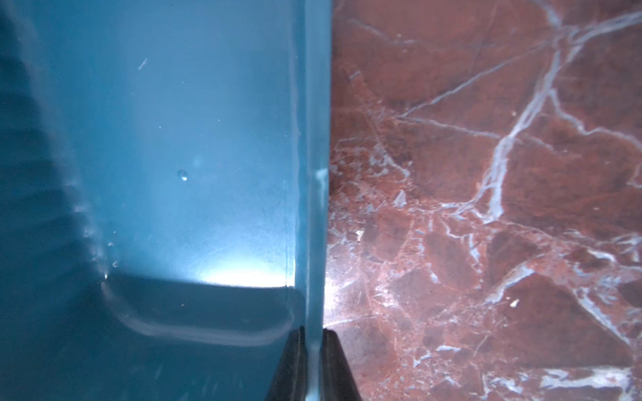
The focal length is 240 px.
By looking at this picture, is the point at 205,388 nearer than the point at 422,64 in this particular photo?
No

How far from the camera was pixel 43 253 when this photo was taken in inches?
4.86

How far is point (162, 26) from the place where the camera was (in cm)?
11.0

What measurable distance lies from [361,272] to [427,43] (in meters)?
0.117

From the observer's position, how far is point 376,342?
0.540 ft

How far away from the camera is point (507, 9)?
0.105 m

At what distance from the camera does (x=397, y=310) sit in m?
0.155

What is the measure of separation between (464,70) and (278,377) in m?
0.137

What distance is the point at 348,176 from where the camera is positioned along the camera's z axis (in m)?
0.130

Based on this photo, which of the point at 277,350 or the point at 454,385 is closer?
the point at 277,350

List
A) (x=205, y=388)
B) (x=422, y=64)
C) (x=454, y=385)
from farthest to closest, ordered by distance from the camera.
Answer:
(x=454, y=385), (x=205, y=388), (x=422, y=64)

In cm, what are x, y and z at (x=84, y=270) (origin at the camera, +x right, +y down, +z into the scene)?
(-15.2, 4.2, 14.4)

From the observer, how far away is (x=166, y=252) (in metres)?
0.147

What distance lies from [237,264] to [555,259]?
0.185 metres

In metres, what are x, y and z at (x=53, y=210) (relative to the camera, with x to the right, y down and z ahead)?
(-0.154, 0.005, 0.128)

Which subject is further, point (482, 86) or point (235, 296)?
point (235, 296)

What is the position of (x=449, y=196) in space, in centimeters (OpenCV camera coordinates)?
(6.9, -0.2, 13.1)

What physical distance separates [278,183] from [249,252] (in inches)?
1.85

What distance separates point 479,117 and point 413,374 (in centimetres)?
16.4

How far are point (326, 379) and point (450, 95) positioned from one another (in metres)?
0.122

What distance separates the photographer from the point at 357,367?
17.3cm

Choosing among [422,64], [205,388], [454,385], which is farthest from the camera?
[454,385]

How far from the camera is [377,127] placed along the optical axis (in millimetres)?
122
